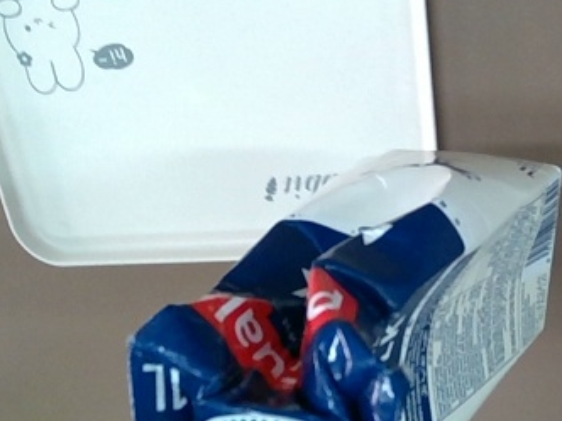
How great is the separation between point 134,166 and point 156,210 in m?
0.03

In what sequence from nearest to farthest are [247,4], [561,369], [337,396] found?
[337,396]
[247,4]
[561,369]

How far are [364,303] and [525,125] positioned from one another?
11.46 inches

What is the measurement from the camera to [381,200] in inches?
6.66

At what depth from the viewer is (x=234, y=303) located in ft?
0.42

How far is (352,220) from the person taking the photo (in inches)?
6.24

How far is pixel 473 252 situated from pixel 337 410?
78 mm

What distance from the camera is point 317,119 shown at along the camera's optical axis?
0.41m

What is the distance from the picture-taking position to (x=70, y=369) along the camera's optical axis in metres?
0.55

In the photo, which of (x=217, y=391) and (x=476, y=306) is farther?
(x=476, y=306)

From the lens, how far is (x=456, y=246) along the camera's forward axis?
166mm

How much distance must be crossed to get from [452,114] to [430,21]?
0.06 metres

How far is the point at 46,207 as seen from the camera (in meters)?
0.49

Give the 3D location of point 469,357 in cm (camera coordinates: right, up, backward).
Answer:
(5.2, -4.1, -17.7)

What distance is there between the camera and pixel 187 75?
0.43m

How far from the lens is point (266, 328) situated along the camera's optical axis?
0.13 meters

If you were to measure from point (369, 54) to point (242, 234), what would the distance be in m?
0.15

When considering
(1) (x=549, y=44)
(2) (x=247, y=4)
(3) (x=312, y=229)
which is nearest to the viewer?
(3) (x=312, y=229)

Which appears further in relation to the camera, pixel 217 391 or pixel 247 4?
pixel 247 4

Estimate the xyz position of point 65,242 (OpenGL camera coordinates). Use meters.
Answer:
(-0.156, -0.023, -0.502)

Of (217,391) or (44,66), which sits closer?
(217,391)

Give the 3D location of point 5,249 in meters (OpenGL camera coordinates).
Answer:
(-0.204, -0.029, -0.520)

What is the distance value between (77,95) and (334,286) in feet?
1.21
